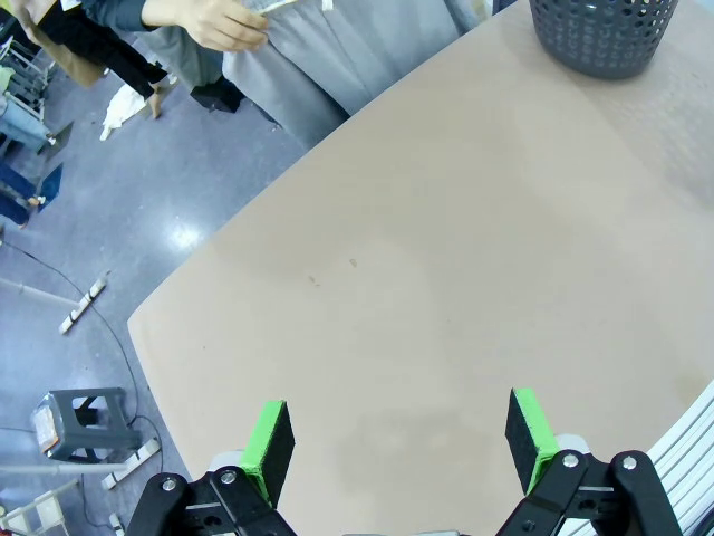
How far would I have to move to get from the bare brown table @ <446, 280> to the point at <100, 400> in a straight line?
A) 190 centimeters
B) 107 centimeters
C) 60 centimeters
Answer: A
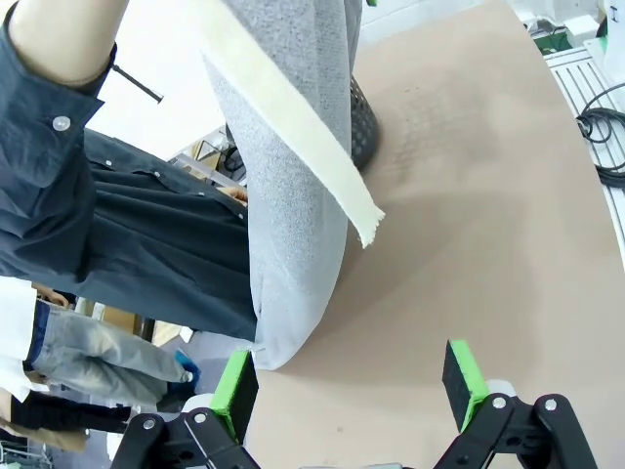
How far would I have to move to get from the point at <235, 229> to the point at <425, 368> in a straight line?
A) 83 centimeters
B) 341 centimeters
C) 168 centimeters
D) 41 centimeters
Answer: D
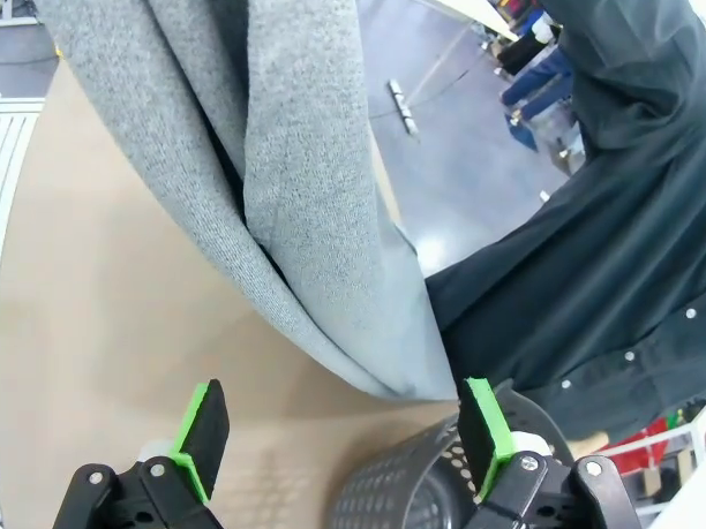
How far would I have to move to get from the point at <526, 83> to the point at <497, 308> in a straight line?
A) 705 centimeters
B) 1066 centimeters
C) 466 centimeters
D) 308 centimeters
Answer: D
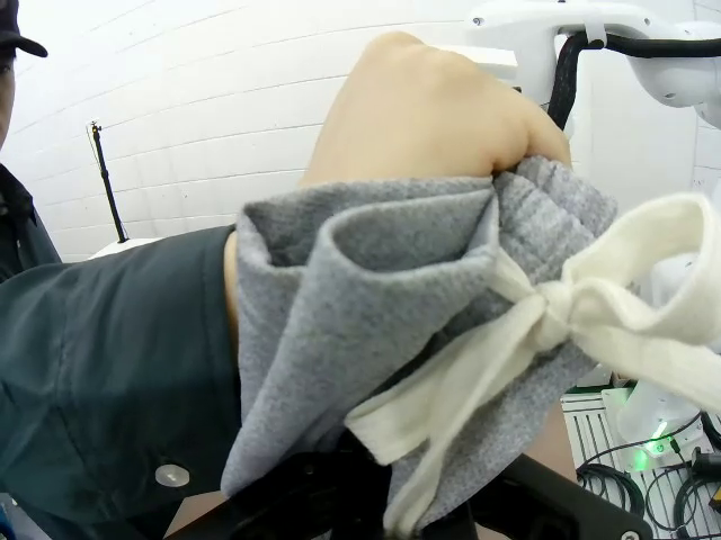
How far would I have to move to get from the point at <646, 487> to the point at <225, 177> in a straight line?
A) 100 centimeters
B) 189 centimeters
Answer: B
